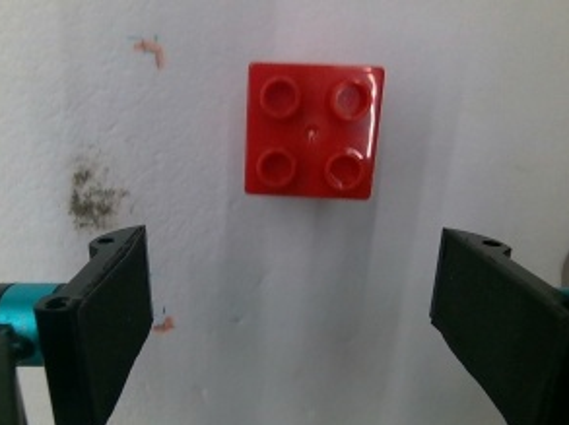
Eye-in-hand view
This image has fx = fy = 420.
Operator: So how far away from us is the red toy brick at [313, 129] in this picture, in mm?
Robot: approx. 99 mm
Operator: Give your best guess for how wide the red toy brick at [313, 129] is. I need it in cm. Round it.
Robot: approx. 3 cm
